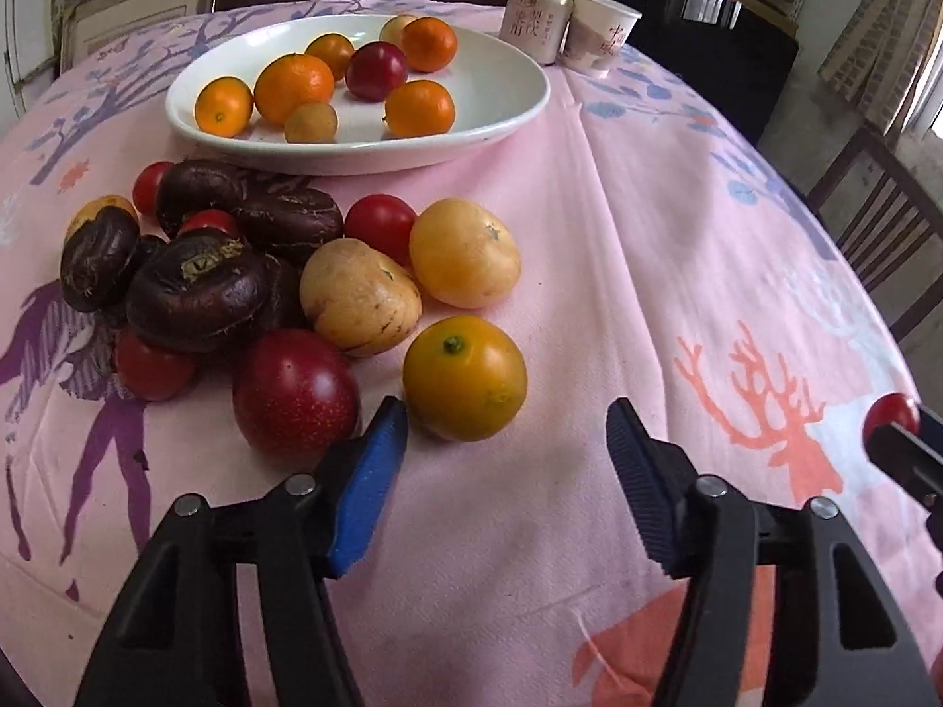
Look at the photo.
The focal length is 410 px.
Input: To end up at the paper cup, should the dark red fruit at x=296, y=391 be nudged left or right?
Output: Right.
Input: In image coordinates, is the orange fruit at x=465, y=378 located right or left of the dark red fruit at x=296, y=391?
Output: Right.
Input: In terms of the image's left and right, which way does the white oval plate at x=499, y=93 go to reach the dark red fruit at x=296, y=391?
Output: Left.
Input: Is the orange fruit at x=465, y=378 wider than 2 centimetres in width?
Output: Yes.
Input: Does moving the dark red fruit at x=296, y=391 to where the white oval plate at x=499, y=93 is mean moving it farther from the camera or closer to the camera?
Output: Farther.
